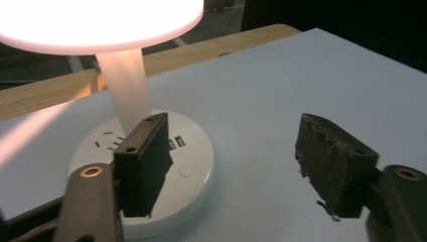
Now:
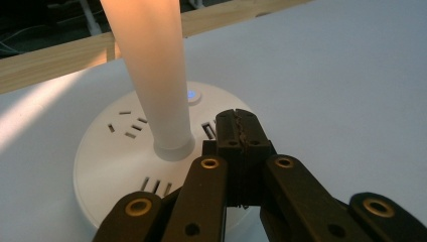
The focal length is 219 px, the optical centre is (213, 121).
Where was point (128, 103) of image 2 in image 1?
[110, 126]
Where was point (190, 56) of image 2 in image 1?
[161, 89]
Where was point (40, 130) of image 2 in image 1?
[35, 150]
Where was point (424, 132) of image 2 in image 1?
hidden
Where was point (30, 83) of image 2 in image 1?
[22, 112]
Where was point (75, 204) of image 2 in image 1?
hidden
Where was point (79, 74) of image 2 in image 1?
[67, 104]
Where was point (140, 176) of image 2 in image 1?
hidden
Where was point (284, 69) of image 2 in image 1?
[235, 98]
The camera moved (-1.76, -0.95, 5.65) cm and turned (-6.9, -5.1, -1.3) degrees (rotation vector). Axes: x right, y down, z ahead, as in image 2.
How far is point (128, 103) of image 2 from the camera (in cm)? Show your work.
Match in image 1: (110, 126)
Lens distortion: small
With the camera's turn undone = (110, 126) rotated by (6.9, 5.1, 1.3) degrees = (133, 98)
Shift in x = 133 - 128 = 5 px, too small to triangulate
Depth by eye ~ 15.2 cm
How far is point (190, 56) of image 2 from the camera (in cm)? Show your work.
Match in image 1: (161, 89)
Lens distortion: small
With the camera's turn undone = (161, 89) rotated by (6.9, 5.1, 1.3) degrees = (181, 61)
Shift in x = 181 - 190 = -9 px, too small to triangulate
Depth by eye ~ 23.7 cm
